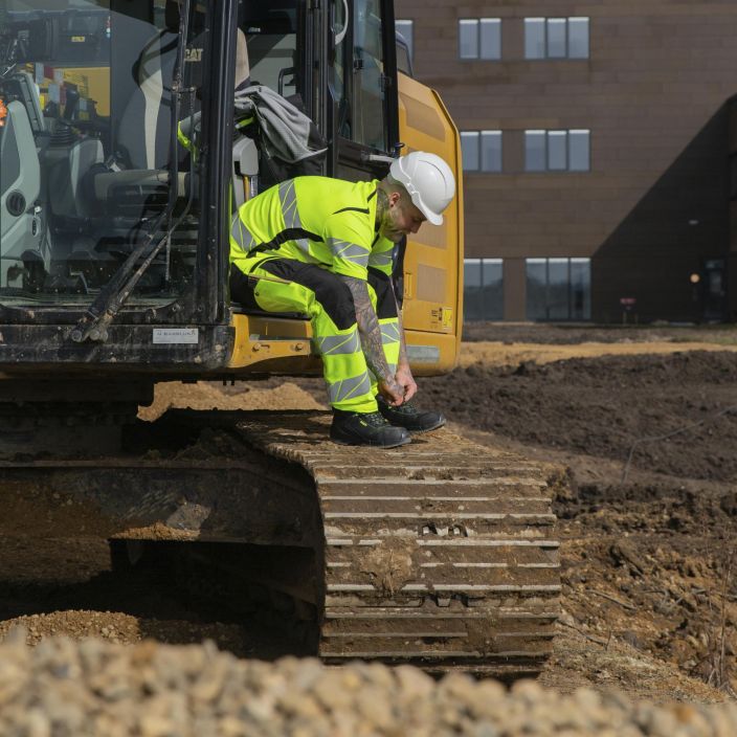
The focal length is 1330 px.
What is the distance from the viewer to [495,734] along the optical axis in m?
2.91

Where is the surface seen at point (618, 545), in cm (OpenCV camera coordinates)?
(156, 111, 832)

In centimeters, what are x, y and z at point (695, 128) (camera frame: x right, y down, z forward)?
(984, -722, 3997)

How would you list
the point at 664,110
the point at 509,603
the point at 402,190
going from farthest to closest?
1. the point at 664,110
2. the point at 402,190
3. the point at 509,603

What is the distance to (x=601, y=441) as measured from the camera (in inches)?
548

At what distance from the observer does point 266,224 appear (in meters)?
5.50

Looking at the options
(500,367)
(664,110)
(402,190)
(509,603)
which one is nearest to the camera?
(509,603)

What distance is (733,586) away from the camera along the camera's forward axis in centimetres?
786

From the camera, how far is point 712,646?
20.1 feet

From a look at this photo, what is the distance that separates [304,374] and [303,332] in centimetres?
55

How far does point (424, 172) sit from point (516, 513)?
5.26 feet

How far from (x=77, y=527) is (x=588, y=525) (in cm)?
498

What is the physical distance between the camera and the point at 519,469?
4988 millimetres

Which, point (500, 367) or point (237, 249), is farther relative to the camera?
point (500, 367)

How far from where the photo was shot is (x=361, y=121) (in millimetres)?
6363

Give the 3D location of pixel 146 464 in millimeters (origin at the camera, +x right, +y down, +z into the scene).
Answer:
(-938, 404, 5605)

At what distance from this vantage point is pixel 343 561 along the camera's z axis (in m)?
4.57

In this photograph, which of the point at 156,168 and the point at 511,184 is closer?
the point at 156,168

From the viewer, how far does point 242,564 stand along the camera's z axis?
610 centimetres

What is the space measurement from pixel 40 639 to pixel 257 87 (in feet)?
8.00

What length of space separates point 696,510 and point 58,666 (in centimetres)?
769

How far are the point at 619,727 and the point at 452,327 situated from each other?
4783 mm
